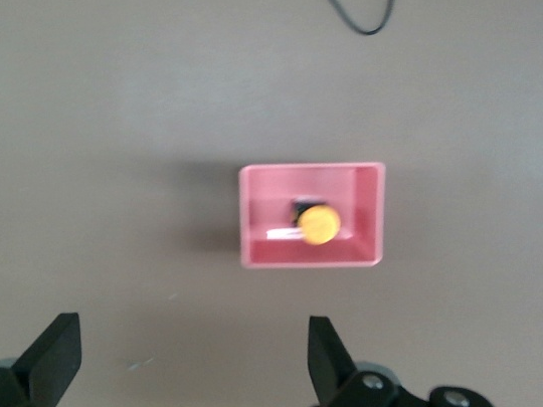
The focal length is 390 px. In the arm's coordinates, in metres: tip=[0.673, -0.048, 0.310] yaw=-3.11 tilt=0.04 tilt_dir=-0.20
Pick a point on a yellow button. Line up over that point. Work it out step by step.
Yellow button: pixel (320, 223)
Where the gripper would land: (223, 205)
Offset right in the picture ≈ 0.102 m
Offset up in the picture ≈ -0.006 m
Picture right, in the arm's axes = (cos(yaw), sin(yaw)) = (cos(-3.11), sin(-3.11)) = (-1.000, -0.032)
Picture up, in the arm's axes = (-sin(yaw), cos(yaw)) = (0.032, -1.000)
Move = offset right × picture right + offset up × picture up = 0.102 × (-1.000, -0.032) + (-0.006) × (0.032, -1.000) = (-0.102, 0.003) m
Target = tip + move = (0.673, -0.048) + (-0.102, 0.003) = (0.571, -0.045) m
Length of the move = √((-0.102)² + 0.003²) = 0.102 m
Already lined up (within 0.02 m)? 0.102 ≥ 0.02, so no
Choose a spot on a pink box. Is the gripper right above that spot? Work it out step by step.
Pink box: pixel (352, 187)
Where the gripper would land: (223, 205)
Offset right in the picture ≈ 0.157 m
Offset up in the picture ≈ 0.021 m
Picture right, in the arm's axes = (cos(yaw), sin(yaw)) = (cos(-3.11), sin(-3.11)) = (-1.000, -0.032)
Picture up, in the arm's axes = (-sin(yaw), cos(yaw)) = (0.032, -1.000)
Move = offset right × picture right + offset up × picture up = 0.157 × (-1.000, -0.032) + 0.021 × (0.032, -1.000) = (-0.156, -0.026) m
Target = tip + move = (0.673, -0.048) + (-0.156, -0.026) = (0.517, -0.074) m
Length of the move = √((-0.156)² + (-0.026)²) = 0.158 m
Lined up (within 0.02 m)? 0.158 ≥ 0.02, so no
